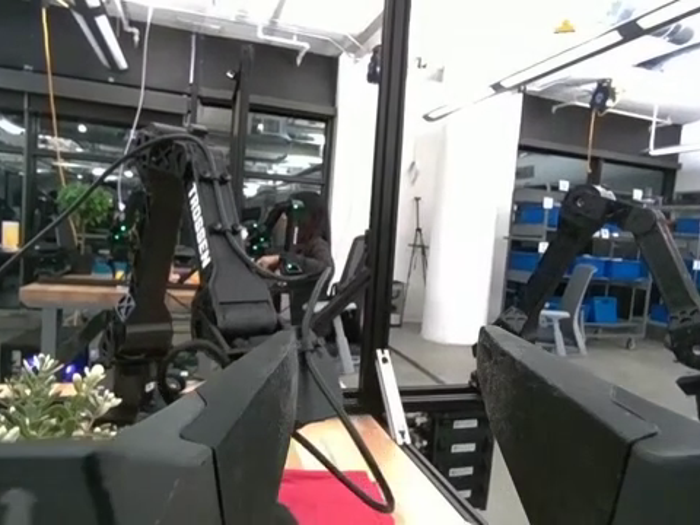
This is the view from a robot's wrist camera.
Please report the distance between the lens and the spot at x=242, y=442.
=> 2.6in.
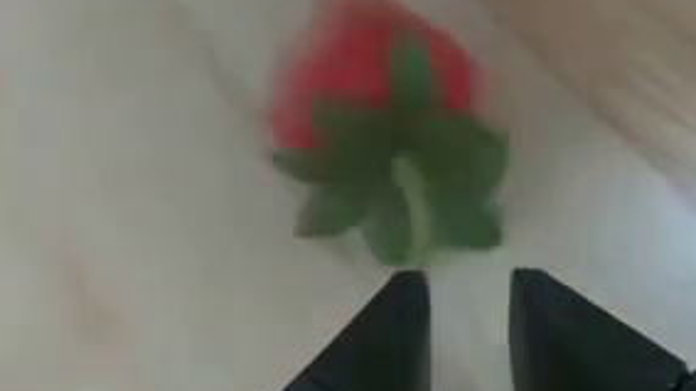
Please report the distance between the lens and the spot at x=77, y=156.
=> 6.4in.
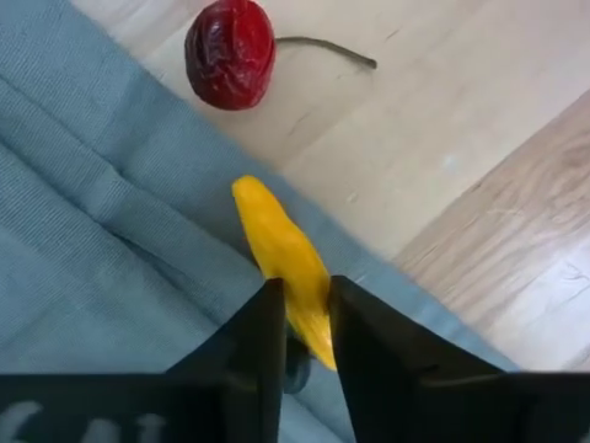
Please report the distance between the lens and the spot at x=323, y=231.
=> 4.6in.
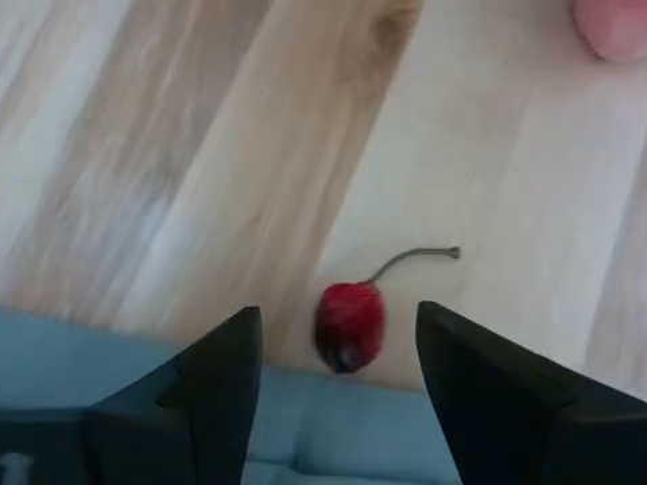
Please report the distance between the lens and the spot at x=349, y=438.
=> 4.6in.
